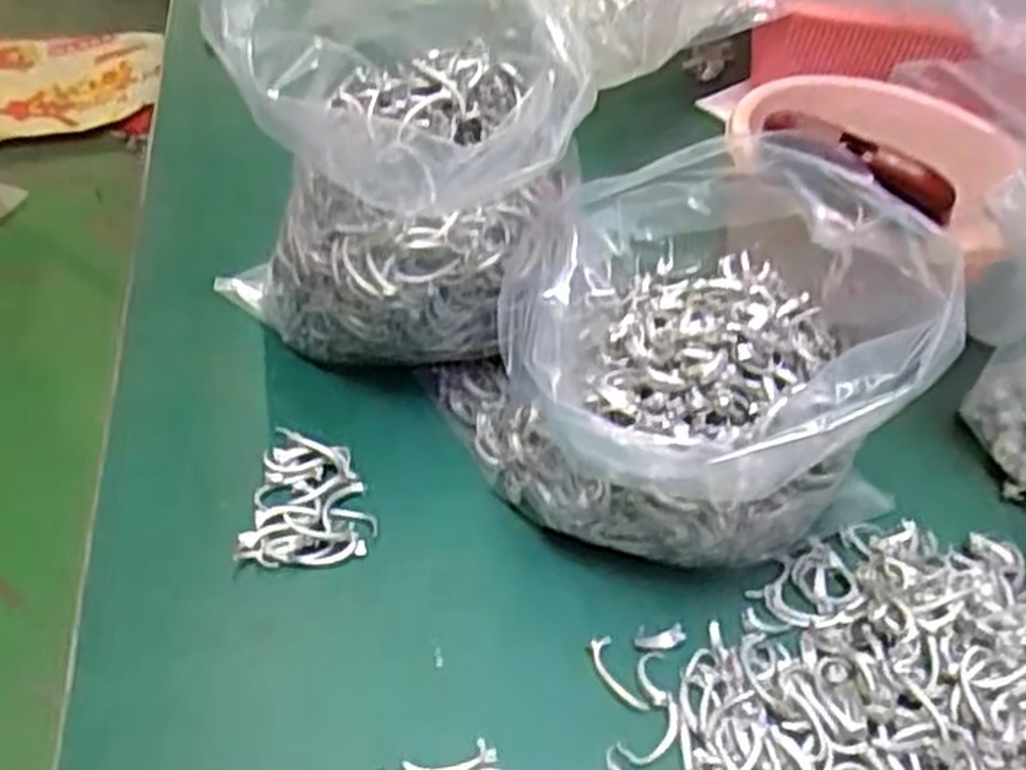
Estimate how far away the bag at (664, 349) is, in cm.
37.8
